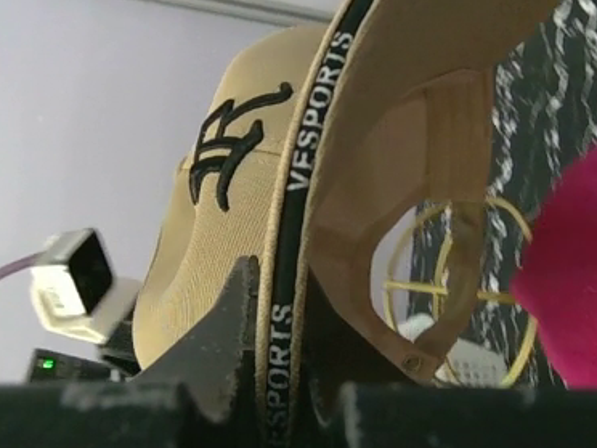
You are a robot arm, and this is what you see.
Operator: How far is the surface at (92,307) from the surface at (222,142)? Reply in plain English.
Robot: Around 22.5 cm.
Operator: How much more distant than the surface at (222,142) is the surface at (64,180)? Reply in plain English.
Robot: Something like 71.1 cm.
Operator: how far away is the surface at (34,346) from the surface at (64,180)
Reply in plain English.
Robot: ~23.5 cm
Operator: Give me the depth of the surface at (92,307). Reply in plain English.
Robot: The camera is 37.1 cm from the surface at (92,307).
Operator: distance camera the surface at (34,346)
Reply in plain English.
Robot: 87.9 cm from the camera.
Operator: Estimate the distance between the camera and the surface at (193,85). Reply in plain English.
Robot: The camera is 93.9 cm from the surface at (193,85).
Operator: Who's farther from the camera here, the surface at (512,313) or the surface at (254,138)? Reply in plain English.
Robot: Probably the surface at (512,313).
